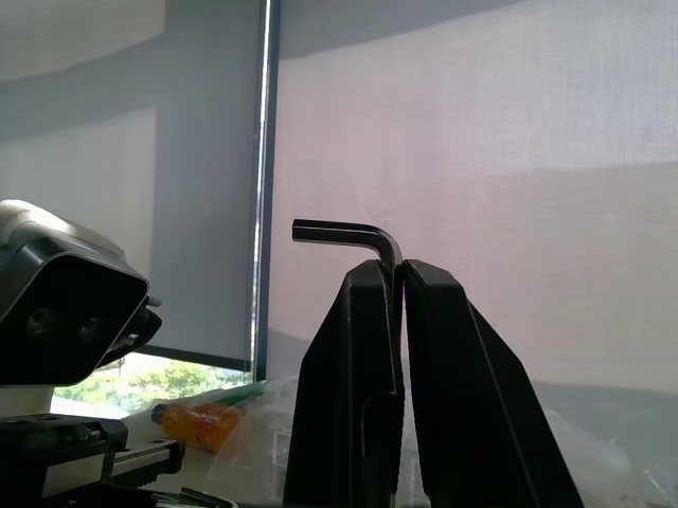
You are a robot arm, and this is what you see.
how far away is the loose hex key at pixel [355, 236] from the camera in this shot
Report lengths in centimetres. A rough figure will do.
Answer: Looks like 10 centimetres.
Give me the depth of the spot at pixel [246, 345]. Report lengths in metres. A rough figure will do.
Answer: About 0.86 metres.
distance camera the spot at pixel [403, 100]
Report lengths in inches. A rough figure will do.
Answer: It's roughly 29 inches from the lens.
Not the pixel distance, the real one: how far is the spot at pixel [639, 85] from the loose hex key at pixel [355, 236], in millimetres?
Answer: The distance is about 664 millimetres.
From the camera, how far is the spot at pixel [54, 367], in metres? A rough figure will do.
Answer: It's about 0.12 metres away.
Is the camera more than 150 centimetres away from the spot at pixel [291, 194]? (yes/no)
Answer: No.
